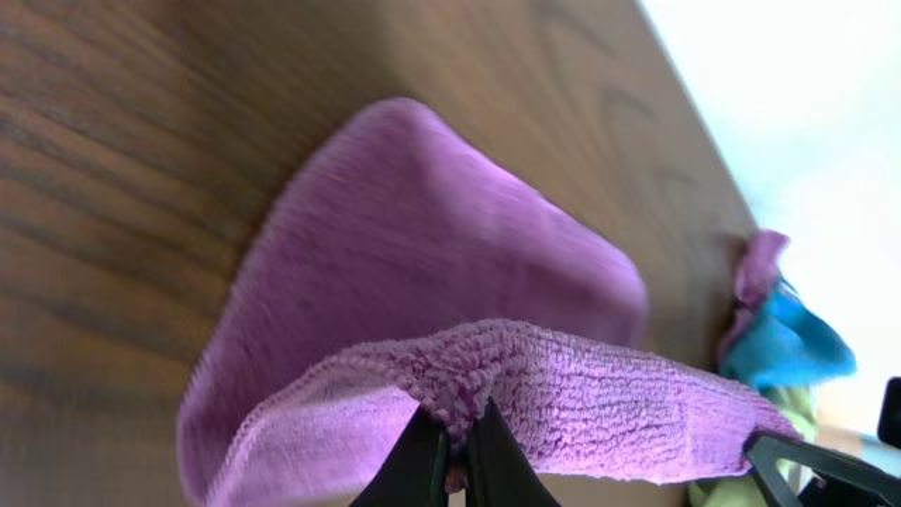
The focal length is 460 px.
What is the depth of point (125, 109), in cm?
12.9
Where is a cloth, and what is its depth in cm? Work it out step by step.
Location: (790, 352)
Edge pixels: (751, 326), (825, 379)
Span in the image = √((825 − 751)² + (379 − 326)²) = 91 px
Physical span ≈ 9.8 cm
Distance from the camera = focal length × physical span / span in the image = 460 × 9.8 / 91 = 49.5 cm
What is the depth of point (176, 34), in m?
0.137
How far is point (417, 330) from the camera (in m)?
0.204
